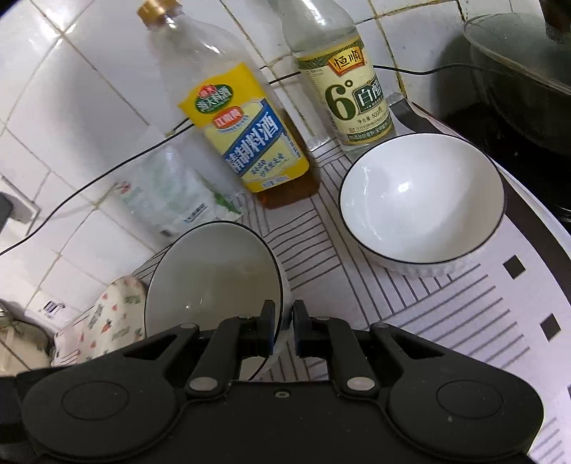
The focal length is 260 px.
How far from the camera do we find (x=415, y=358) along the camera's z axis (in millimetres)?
72

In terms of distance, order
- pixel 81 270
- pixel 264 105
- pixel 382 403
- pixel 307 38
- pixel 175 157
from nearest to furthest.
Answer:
pixel 382 403 < pixel 307 38 < pixel 264 105 < pixel 175 157 < pixel 81 270

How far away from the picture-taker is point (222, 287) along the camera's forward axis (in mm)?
186

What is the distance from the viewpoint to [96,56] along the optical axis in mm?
174

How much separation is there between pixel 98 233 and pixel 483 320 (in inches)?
17.86

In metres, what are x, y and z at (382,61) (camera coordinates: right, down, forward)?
(0.115, -0.218, 0.239)

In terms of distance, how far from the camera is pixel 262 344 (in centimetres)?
9.0

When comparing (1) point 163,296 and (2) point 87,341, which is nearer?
(1) point 163,296

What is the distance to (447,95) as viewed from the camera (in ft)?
0.87

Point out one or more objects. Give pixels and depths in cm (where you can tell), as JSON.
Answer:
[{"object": "dark lidded pot", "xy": [517, 89]}, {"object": "carrot-and-rabbit plate", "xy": [104, 321], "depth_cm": 31.8}, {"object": "yellow-labelled cooking wine bottle", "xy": [249, 135], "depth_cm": 22.6}, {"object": "vinegar bottle", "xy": [353, 96], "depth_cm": 20.0}]

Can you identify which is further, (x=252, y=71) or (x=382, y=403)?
(x=252, y=71)

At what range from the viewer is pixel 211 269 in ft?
0.61

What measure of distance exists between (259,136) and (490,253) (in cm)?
21.1

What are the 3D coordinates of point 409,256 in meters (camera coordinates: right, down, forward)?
(0.084, 0.004, 0.165)

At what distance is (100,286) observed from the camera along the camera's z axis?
402 millimetres

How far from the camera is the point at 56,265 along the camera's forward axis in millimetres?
345

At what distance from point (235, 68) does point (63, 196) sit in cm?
29.2

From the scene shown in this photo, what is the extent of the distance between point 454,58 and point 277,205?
31.1cm
